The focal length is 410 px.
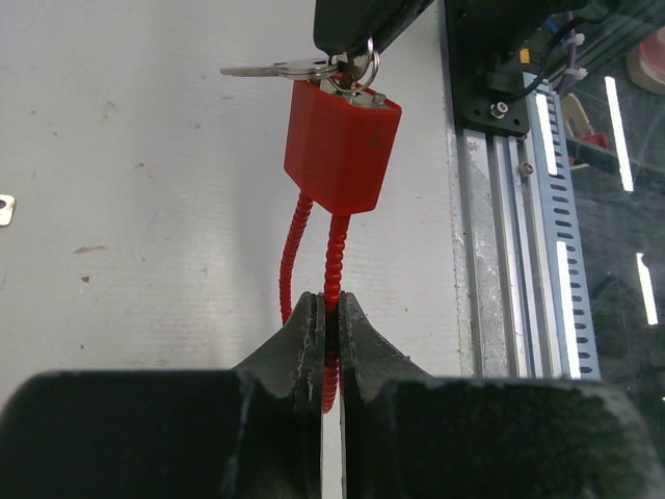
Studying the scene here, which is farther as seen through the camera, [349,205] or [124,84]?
[124,84]

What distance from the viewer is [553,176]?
351 mm

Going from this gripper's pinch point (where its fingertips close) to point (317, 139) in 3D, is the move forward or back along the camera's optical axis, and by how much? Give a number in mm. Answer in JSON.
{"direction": "back", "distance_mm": 41}

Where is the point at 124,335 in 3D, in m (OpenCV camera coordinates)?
(-0.111, 0.043, 0.216)

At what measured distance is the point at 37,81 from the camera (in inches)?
9.16

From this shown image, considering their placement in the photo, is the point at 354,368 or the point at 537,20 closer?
the point at 354,368

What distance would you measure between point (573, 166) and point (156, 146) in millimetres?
345

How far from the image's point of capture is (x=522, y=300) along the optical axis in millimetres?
309

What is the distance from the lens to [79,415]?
32mm

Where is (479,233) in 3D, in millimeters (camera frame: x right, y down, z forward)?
(112, -15, 312)

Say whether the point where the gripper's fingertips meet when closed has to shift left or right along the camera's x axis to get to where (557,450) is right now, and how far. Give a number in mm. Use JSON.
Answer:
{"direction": "right", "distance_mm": 17}

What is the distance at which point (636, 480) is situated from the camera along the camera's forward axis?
30 mm

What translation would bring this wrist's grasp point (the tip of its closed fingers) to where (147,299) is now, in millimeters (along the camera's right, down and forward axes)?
(-103, 8, 74)

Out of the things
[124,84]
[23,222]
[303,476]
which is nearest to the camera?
[303,476]

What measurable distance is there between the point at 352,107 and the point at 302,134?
1.8cm

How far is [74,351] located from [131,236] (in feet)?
0.219

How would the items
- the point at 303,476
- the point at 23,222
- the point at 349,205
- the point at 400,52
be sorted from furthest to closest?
the point at 400,52 → the point at 23,222 → the point at 349,205 → the point at 303,476

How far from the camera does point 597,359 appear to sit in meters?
0.318

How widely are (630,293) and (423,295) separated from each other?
0.205 m

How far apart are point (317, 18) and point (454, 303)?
22.5 cm

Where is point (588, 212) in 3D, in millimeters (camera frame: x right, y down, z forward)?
(224, -36, 353)

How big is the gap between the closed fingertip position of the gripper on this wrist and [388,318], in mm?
125

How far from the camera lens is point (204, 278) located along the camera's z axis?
0.236 m

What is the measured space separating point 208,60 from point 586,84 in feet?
1.186

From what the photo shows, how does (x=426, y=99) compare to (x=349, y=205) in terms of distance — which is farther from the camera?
(x=426, y=99)

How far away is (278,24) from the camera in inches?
11.64

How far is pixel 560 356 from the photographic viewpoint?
0.307 m
